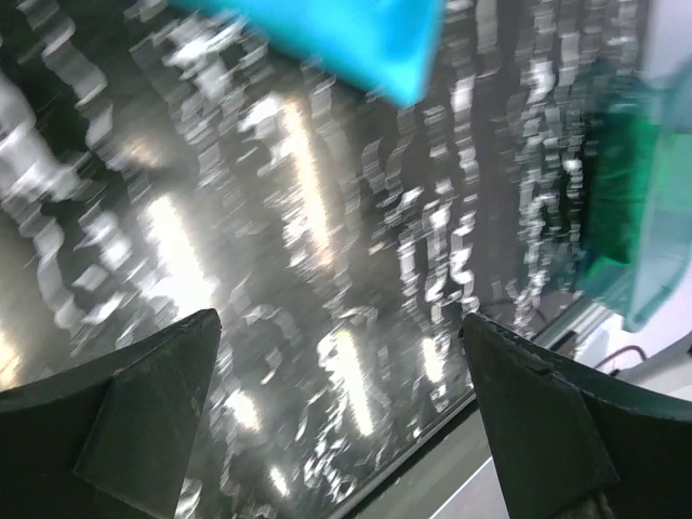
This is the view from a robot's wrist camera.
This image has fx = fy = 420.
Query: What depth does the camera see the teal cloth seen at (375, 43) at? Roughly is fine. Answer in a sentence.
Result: From the lens, the teal cloth is about 25 cm away.
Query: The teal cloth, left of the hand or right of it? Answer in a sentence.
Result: To grasp the teal cloth, the jaws have to slide right.
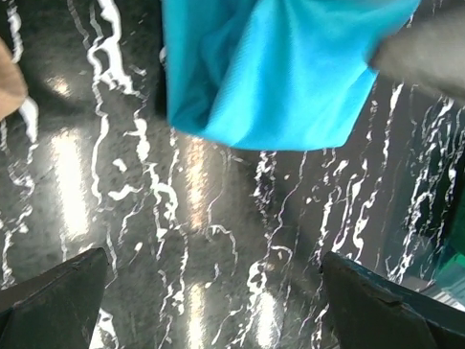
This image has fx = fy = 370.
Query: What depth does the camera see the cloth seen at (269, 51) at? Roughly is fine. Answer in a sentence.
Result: From the lens, the cloth seen at (269, 51) is about 22 cm away.
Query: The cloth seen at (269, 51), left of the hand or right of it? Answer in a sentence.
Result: To grasp the cloth seen at (269, 51), the jaws have to slide right.
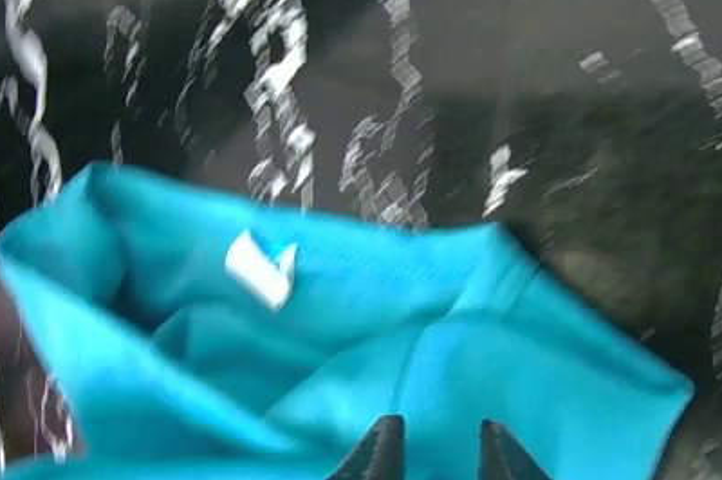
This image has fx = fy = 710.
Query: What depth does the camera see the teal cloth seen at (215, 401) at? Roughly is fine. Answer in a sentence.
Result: From the lens, the teal cloth is about 19 cm away.
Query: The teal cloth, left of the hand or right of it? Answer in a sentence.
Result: To grasp the teal cloth, the jaws have to slide left.
